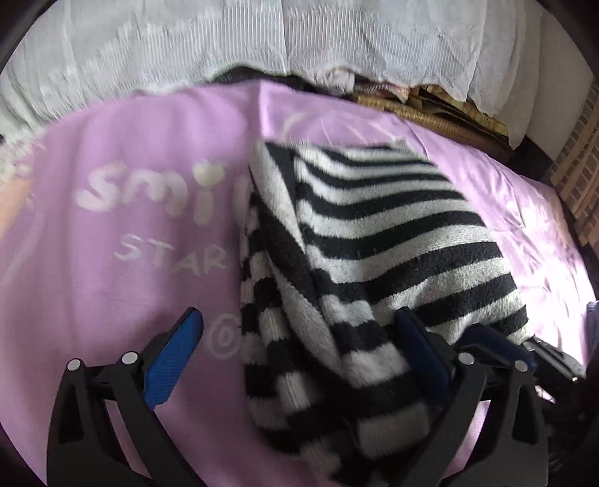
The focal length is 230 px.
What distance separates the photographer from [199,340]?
0.348 ft

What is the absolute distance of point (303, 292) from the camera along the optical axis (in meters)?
0.08

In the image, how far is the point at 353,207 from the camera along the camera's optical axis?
136 mm

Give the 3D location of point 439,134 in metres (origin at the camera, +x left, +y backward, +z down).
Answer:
(-0.390, -0.487, -0.307)

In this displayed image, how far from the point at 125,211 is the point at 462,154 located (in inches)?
18.58

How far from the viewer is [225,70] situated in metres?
0.36

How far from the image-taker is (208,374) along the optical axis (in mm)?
100

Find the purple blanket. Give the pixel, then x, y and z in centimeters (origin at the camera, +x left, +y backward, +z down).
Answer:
(112, 285), at (11.2, -10.6, 2.3)

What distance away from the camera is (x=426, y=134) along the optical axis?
0.31 m

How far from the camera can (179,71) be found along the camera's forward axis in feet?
1.07

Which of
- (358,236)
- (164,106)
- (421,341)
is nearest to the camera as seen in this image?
(421,341)

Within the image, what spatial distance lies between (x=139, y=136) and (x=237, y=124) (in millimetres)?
122

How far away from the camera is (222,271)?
13.9 cm

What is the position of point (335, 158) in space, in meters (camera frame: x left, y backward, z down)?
(-0.028, -0.160, -0.065)

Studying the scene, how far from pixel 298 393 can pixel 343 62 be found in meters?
0.54

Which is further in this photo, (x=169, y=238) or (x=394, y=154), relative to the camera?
(x=394, y=154)

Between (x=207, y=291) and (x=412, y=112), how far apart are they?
58.1cm

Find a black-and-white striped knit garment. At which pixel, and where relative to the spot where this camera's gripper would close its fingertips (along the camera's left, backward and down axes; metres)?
(374, 247), offset (-0.041, 0.012, -0.034)

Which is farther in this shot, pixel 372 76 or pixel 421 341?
pixel 372 76
